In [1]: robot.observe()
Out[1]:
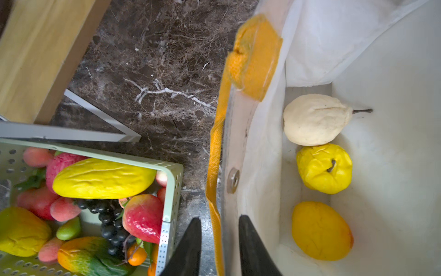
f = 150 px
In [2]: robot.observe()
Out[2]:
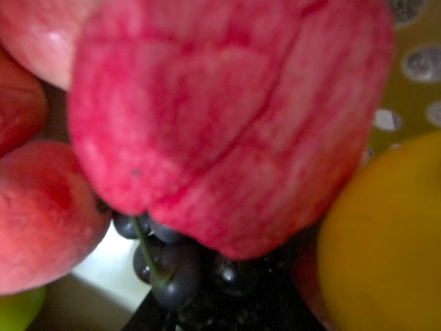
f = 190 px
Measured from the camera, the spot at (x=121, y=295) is 9 cm away.
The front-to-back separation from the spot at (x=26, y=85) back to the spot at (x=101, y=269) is 4 cm.
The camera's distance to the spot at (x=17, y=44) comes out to 4 cm.
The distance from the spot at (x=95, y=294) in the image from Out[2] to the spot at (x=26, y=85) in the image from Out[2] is 9 cm.
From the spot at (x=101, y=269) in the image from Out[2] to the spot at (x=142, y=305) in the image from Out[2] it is 4 cm.
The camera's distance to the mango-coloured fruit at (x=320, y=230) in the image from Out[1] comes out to 20 cm.
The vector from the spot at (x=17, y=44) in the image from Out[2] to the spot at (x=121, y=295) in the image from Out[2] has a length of 10 cm.
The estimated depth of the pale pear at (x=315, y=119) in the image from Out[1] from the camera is 20 cm.
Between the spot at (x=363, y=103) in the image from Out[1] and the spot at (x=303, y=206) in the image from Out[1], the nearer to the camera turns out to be the spot at (x=363, y=103) in the image from Out[1].
